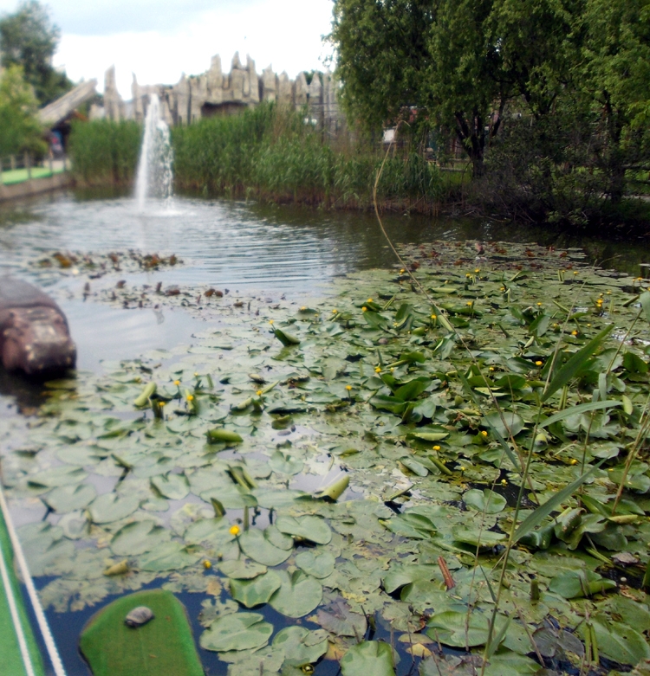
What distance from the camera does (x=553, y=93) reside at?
786 centimetres

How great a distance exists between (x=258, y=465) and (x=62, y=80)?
153cm

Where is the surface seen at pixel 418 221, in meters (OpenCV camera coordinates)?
(1.41, -1.77, 8.80)

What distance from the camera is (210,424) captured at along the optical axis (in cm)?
247

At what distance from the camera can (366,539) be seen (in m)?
1.79

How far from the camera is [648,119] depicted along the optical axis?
20.6ft

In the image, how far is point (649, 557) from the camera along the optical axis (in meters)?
1.68

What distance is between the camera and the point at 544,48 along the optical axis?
7672 mm

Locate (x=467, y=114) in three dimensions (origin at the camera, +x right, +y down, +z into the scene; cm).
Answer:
(218, -342, 889)

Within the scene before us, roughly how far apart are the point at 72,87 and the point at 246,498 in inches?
62.1

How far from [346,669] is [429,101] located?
9074mm

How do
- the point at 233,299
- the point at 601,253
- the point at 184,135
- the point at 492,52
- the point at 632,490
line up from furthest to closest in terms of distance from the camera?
the point at 184,135 > the point at 492,52 > the point at 601,253 > the point at 233,299 > the point at 632,490

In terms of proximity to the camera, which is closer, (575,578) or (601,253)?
(575,578)

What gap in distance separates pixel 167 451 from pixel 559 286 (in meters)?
3.72

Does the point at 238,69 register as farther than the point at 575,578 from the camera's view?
Yes

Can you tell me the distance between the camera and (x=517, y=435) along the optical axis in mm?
2391

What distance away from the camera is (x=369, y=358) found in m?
3.22

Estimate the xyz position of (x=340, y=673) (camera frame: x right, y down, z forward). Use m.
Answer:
(0.04, 0.79, 1.36)

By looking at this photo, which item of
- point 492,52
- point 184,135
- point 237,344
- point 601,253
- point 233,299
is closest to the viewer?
point 237,344

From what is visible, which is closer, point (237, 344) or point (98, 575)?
point (98, 575)

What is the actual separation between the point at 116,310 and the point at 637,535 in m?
3.39

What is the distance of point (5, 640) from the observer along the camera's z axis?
135 centimetres

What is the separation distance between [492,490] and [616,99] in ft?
20.1
